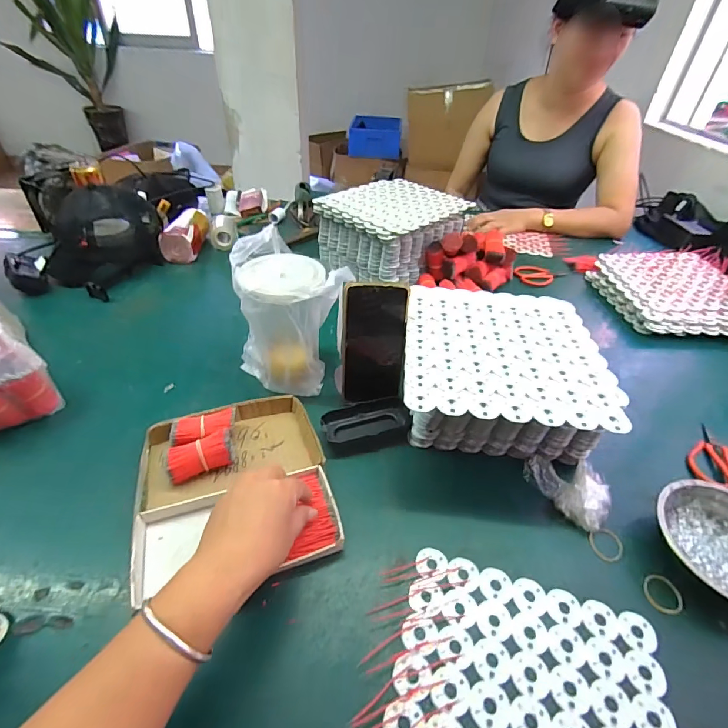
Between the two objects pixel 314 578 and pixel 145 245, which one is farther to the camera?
pixel 145 245

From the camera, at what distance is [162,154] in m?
2.290

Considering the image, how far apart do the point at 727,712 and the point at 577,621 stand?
0.113 meters

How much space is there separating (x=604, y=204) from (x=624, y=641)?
0.997 m

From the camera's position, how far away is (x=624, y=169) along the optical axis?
3.177 feet

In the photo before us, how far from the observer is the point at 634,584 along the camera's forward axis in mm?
381

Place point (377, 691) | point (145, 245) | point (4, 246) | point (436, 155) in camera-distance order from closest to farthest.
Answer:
point (377, 691) < point (145, 245) < point (4, 246) < point (436, 155)

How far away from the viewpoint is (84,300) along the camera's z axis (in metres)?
0.706

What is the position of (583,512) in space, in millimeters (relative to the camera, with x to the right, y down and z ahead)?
(231, 157, 419)

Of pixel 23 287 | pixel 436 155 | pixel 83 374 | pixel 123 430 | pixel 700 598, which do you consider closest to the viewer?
pixel 700 598

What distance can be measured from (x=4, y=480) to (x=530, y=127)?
1278 millimetres

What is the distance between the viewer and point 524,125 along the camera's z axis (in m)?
1.055

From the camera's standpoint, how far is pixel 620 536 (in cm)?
41.8

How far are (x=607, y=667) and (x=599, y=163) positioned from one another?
3.557ft

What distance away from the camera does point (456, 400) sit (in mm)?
391

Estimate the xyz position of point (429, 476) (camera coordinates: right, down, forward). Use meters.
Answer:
(0.078, 0.133, 0.472)

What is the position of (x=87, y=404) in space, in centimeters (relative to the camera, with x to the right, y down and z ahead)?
(-36.9, 5.4, 52.9)

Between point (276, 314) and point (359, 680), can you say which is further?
point (276, 314)

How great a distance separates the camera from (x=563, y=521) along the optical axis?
0.426 m

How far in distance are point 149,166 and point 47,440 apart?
232.3 centimetres

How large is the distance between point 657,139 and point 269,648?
5.025ft

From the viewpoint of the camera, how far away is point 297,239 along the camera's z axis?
96.0 cm

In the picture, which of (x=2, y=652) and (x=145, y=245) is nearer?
(x=2, y=652)
